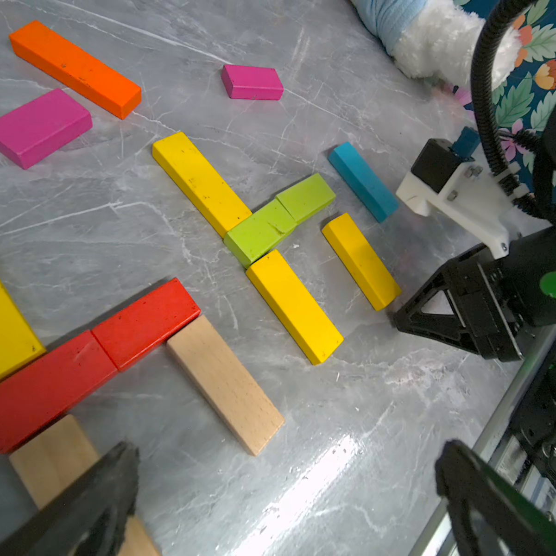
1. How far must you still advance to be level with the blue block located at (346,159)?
It's 294 millimeters.
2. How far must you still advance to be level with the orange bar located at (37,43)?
It's 230 millimeters.
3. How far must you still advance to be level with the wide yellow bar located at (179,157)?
It's 207 millimeters.
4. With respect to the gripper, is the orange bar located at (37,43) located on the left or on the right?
Going by the photo, left.
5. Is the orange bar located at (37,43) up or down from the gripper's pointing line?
Move the gripper up.
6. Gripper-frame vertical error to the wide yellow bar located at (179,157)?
It's 57 millimeters up in the gripper's frame.
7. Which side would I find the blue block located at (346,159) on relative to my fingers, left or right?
The answer is right.
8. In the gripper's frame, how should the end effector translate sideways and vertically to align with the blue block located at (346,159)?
Move 54 millimeters right and 45 millimeters up.
